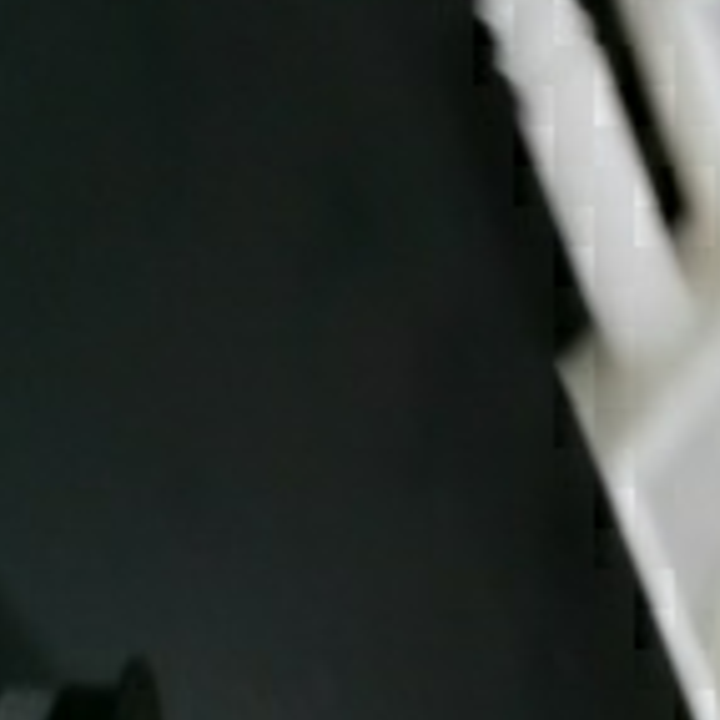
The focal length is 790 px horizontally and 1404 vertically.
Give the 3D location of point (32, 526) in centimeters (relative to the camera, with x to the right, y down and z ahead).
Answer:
(-6.4, 1.8, 16.6)

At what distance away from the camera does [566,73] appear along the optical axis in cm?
13.2

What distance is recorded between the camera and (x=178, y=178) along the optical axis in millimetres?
155

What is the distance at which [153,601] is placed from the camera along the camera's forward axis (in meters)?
0.17

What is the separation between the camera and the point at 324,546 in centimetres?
16.8

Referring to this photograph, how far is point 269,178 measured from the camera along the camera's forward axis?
0.510 ft

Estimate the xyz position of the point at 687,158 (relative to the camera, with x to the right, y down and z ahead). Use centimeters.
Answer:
(6.3, -2.2, 14.9)

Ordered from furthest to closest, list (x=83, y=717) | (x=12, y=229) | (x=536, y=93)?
(x=12, y=229), (x=536, y=93), (x=83, y=717)

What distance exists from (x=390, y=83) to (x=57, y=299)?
2.66 inches

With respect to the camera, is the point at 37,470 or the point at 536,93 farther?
the point at 37,470

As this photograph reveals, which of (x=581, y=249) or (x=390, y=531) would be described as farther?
(x=390, y=531)

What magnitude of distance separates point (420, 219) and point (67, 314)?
0.224 ft

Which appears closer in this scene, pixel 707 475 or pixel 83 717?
pixel 83 717

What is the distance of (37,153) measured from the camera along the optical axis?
0.15 metres

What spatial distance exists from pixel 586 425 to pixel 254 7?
0.08 m

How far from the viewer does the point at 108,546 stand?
0.17 m

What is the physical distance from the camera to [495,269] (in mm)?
159

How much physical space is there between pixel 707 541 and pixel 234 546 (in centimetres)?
10.0

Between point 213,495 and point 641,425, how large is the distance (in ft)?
0.28

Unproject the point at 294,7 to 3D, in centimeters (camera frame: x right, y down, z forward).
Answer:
(-1.2, -3.7, 15.0)

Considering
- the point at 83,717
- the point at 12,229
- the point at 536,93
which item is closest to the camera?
the point at 83,717

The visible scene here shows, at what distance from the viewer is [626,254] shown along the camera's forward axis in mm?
139
